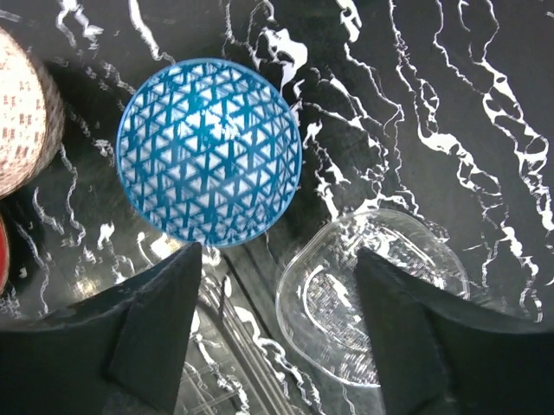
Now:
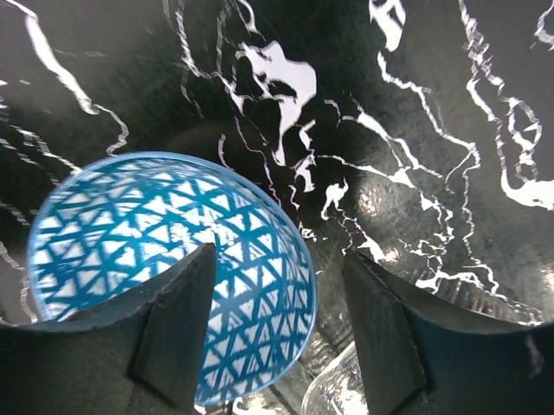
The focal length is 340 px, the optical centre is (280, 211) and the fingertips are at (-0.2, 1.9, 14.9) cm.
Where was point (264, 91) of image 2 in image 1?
[274, 57]
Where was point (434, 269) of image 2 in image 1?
[376, 191]
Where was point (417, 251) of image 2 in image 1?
[365, 176]
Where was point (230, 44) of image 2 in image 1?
[257, 26]
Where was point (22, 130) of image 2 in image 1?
[106, 62]
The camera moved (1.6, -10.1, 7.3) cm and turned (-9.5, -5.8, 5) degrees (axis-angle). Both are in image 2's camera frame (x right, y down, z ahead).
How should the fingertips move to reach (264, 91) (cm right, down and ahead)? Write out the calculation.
In image 1: (274, 57)
Lens distortion: small
Corrected for the turn = (274, 57) rotated by (9.5, 5.8, -5) degrees = (292, -18)
Parallax in y = -18 - 91 = -109 px
Pixels from centre = -18 - 211 = -229 px
Depth = (focal length × move down - pixels from centre × move ahead) / parallax = (340 × (-10.1) - (-229) × 7.3) / (-109) = (-3434 - (-1671.7)) / (-109) = -1762.3 / (-109) = 16.2 cm
Right of the camera = (x - centre x) × depth / focal length = (264 - 280) × 16.2 / 340 = -0.8 cm
Down from the camera = (y - centre y) × depth / focal length = (91 - 211) × 16.2 / 340 = -5.7 cm
From the fingertips = (right, down, depth) - fingertips = (-0.8, -5.7, 16.2) - (-0.2, 1.9, 14.9) = (-0.6, -7.6, 1.3) cm
Between the fingers? no
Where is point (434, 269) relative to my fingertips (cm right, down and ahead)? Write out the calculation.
In image 1: (376, 191)
Lens distortion: small
Corrected for the turn = (376, 191) rotated by (9.5, 5.8, -5) degrees = (413, 121)
Parallax in y = 121 - 269 = -148 px
Pixels from centre = 121 - 211 = -90 px
Depth = (focal length × move down - pixels from centre × move ahead) / parallax = (340 × (-10.1) - (-90) × 7.3) / (-148) = (-3434 - (-657)) / (-148) = -2777 / (-148) = 18.8 cm
Right of the camera = (x - centre x) × depth / focal length = (434 - 280) × 18.8 / 340 = 8.5 cm
Down from the camera = (y - centre y) × depth / focal length = (269 - 211) × 18.8 / 340 = 3.2 cm
From the fingertips = (right, down, depth) - fingertips = (8.5, 3.2, 18.8) - (-0.2, 1.9, 14.9) = (8.7, 1.3, 3.9) cm
Between the fingers? no
